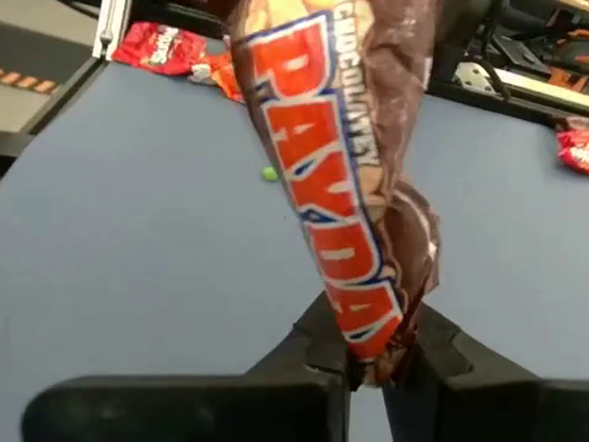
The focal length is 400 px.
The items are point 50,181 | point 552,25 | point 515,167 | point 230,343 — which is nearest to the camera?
point 230,343

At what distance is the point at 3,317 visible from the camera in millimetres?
199

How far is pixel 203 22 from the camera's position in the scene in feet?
1.51

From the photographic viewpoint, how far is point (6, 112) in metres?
1.49

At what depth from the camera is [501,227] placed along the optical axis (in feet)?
1.11

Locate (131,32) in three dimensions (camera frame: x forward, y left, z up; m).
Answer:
(0.406, 0.160, 0.187)

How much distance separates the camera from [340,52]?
0.06 metres

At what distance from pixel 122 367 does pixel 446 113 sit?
1.446ft

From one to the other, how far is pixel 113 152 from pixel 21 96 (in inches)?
63.55

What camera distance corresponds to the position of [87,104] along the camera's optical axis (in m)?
0.33

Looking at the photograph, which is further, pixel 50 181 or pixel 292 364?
pixel 50 181

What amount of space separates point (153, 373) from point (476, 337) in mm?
193

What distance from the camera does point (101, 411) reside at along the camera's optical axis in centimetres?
3.6

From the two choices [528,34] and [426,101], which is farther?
[528,34]

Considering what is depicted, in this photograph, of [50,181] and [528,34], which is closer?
[50,181]

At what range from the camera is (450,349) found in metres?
0.06

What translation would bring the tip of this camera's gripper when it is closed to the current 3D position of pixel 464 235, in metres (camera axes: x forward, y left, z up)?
(0.211, -0.122, 0.007)

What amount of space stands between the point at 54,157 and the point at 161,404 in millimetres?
292

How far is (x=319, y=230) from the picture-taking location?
0.06 m

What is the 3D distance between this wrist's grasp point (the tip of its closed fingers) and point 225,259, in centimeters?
15.6

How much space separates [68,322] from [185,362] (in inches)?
2.40

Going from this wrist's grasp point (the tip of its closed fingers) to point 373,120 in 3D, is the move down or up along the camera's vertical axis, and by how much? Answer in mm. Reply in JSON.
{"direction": "up", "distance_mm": 34}

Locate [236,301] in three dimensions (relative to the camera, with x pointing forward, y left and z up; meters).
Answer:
(0.231, 0.033, -0.046)

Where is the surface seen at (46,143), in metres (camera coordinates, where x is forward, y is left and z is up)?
(0.287, 0.171, 0.054)

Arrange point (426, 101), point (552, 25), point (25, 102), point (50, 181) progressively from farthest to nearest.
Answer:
point (552, 25) > point (25, 102) > point (426, 101) > point (50, 181)

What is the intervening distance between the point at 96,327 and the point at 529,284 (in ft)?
0.97

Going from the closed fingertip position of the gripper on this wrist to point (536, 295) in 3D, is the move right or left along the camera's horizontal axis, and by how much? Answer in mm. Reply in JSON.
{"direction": "right", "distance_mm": 166}
